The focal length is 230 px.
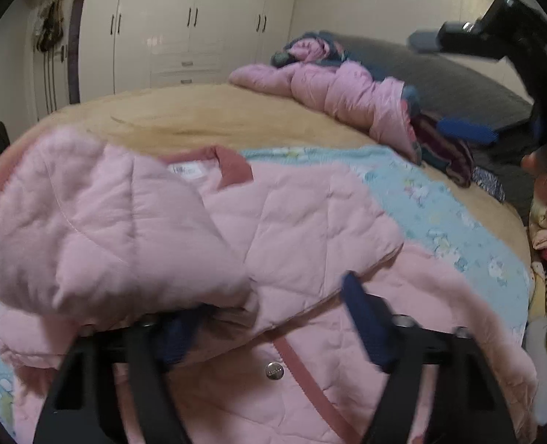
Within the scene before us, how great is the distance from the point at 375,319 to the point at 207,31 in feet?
8.70

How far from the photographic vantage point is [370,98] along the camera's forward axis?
2.322 feet

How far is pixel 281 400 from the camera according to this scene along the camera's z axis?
12.8 centimetres

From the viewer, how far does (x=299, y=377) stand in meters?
0.14

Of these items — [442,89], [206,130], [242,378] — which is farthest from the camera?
[442,89]

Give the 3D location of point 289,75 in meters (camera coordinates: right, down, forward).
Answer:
(0.088, -0.821, 1.083)

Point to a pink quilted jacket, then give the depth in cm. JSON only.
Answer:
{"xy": [311, 242], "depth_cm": 21.6}

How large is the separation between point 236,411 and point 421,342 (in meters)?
0.13

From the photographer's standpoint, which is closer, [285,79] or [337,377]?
[337,377]

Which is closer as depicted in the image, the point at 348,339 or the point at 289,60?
the point at 348,339

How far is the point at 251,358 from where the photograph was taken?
0.15m

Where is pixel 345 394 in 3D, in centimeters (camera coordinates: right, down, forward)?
(5.6, 13.5, 13.1)

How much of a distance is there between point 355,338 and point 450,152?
0.83 m

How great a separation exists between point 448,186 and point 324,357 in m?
0.71

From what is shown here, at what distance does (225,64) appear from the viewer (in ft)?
6.62

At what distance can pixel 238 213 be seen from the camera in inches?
9.19

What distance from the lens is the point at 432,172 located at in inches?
25.13

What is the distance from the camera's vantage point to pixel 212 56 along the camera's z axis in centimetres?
188.2
